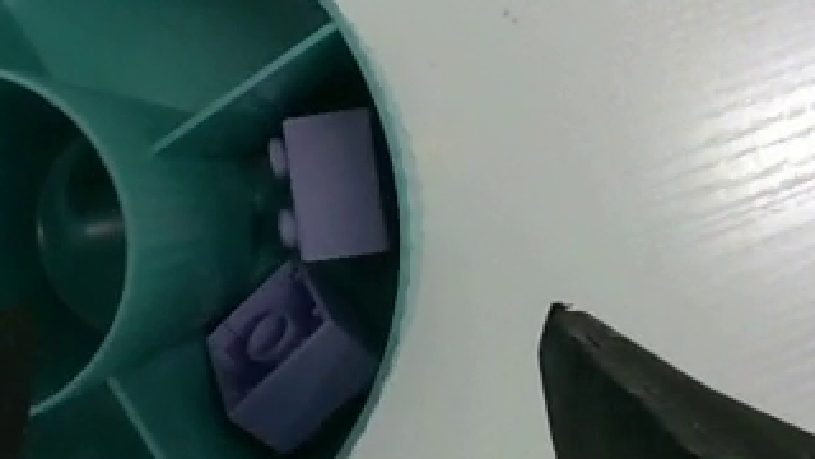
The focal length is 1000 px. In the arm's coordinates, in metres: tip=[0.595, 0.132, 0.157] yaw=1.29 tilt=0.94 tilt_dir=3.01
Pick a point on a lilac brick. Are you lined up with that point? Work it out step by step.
Lilac brick: at (286, 360)
Spot straight below the gripper: (370, 310)
Offset right in the picture ≈ -0.017 m
Offset up in the picture ≈ -0.011 m
Picture right, in the arm's axes = (cos(yaw), sin(yaw)) = (cos(1.29), sin(1.29)) = (0.277, 0.961)
Picture up, in the arm's axes = (-sin(yaw), cos(yaw)) = (-0.961, 0.277)
Move = offset right × picture right + offset up × picture up = -0.017 × (0.277, 0.961) + (-0.011) × (-0.961, 0.277) = (0.006, -0.019) m
New position = tip + move = (0.595, 0.132) + (0.006, -0.019) = (0.601, 0.113) m
Distance to move = √(0.006² + (-0.019)²) = 0.01992 m
Lined up (within 0.02 m)? 0.01992 < 0.02, so yes
